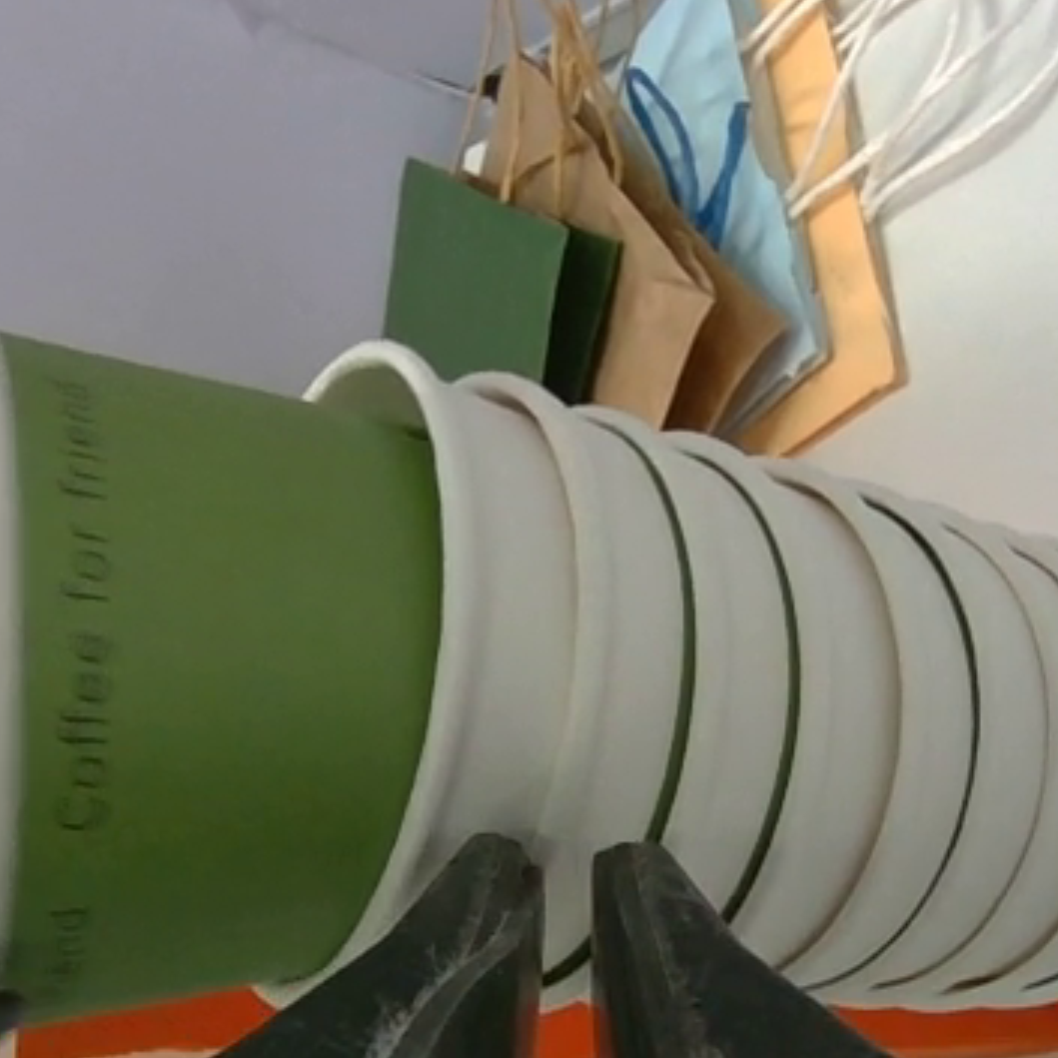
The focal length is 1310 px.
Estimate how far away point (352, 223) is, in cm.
76.1
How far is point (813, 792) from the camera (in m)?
0.173
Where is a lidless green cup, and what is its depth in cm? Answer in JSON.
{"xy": [127, 540], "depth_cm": 12.3}
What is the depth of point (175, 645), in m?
0.124
